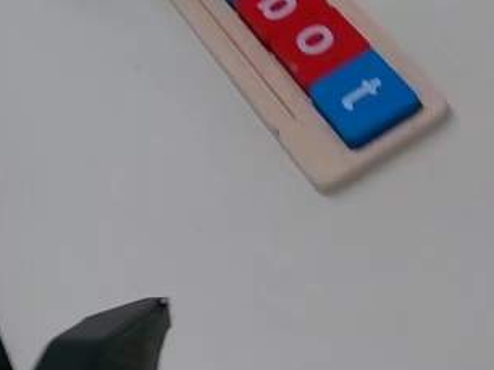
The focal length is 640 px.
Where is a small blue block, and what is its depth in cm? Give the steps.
Location: (364, 97)
Edges: (328, 121), (398, 75)
Size in pixels = sqrt((398 - 328)^2 + (121 - 75)^2) = 84 px
Actual size ≈ 3.2 cm
Depth = focal length * actual size / size in pixels = 640 * 3.2 / 84 = 24.4 cm
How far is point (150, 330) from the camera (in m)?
0.10
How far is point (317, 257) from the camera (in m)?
0.21
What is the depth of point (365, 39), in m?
0.24
